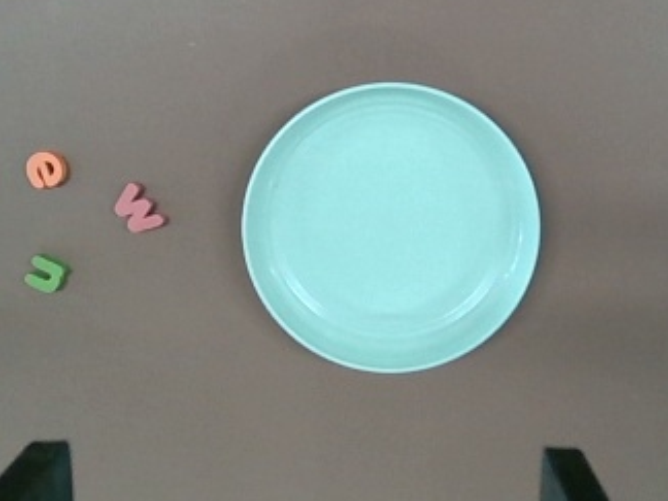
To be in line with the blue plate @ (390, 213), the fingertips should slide 3 cm to the right.
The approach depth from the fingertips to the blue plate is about 39 cm.
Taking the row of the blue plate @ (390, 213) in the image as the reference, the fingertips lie below it.
